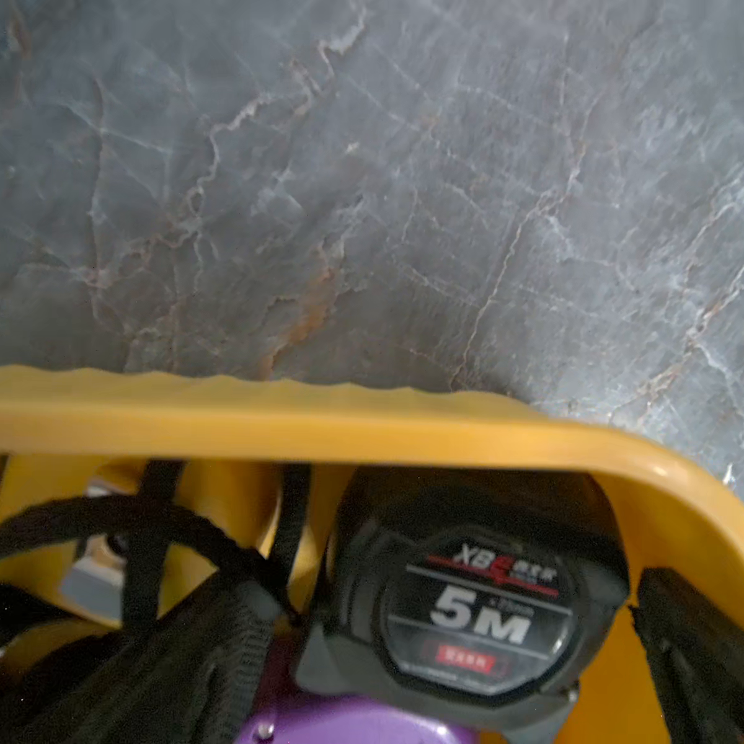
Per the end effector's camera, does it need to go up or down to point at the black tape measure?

up

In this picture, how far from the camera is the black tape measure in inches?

3

